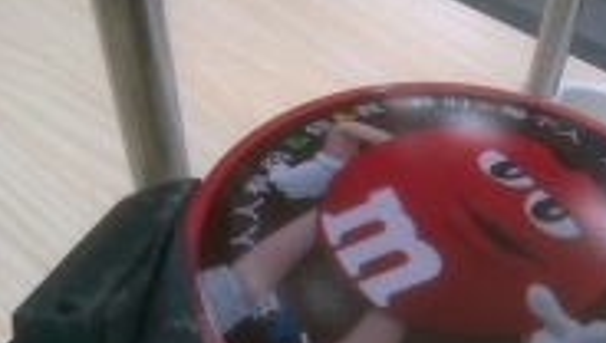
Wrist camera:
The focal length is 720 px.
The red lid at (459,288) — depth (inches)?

3.0

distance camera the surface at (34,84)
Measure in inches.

15.5

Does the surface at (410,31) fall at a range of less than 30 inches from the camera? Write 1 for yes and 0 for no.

1

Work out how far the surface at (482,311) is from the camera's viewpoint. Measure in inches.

2.9

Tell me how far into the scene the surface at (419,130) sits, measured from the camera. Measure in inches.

3.7

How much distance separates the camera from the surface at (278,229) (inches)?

3.3

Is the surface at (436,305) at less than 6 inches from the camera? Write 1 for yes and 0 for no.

1

